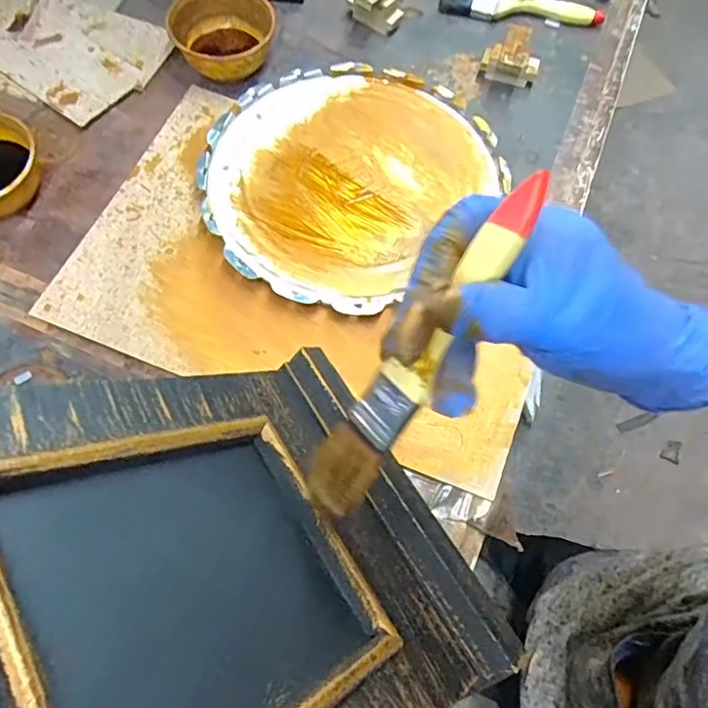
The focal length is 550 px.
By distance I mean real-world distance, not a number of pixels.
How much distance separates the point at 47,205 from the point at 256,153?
21.6 centimetres

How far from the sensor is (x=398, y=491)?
30.6cm

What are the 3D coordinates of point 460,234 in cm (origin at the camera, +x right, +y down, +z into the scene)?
(3.9, -4.3, 20.3)

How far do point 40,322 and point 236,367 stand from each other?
18.6cm

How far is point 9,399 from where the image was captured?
0.20 meters

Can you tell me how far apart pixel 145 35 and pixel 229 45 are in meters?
0.09

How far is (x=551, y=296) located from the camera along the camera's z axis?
199 mm

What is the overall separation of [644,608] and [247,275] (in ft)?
1.69

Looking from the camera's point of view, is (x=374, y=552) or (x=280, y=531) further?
(x=374, y=552)

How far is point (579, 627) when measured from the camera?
2.035 ft

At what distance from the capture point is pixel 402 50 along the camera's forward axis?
665mm

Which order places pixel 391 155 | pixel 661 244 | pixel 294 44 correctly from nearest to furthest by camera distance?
pixel 391 155
pixel 294 44
pixel 661 244

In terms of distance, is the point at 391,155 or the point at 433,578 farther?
the point at 391,155

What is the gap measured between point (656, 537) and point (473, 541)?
2.883ft

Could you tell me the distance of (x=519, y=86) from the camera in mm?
640

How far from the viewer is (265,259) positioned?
526mm

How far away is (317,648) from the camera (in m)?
0.22

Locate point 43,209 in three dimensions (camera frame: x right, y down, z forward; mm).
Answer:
(-311, -144, 558)

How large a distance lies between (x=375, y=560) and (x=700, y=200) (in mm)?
1582

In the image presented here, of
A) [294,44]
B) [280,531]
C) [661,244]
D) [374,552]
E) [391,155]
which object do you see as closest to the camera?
[280,531]

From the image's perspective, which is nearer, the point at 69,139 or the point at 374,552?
the point at 374,552

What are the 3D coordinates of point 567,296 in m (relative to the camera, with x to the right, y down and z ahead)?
(0.077, -0.021, 0.199)

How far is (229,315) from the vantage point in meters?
0.52
